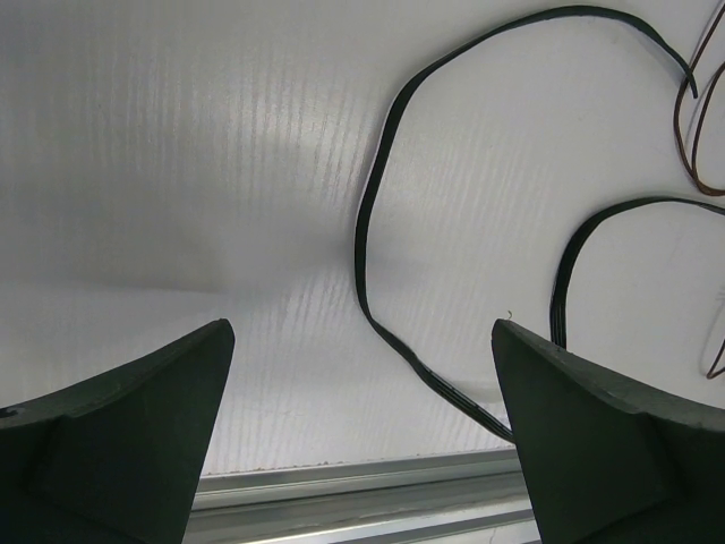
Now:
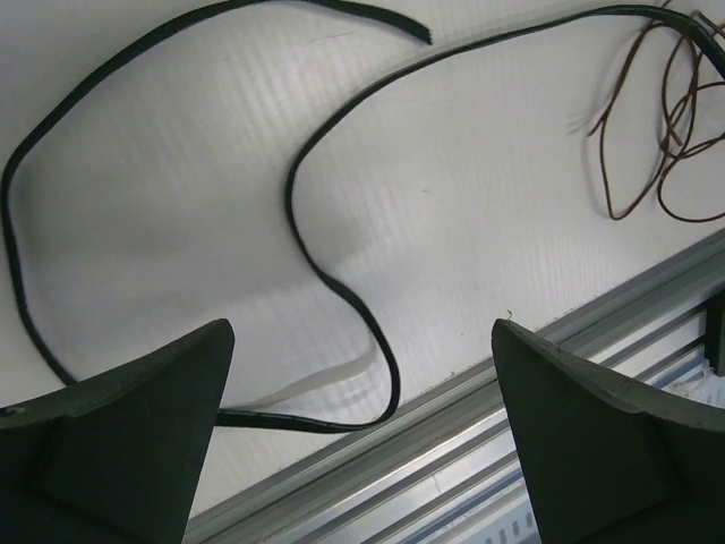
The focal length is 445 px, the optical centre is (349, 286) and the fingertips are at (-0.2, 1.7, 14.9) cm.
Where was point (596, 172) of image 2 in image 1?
[715, 337]
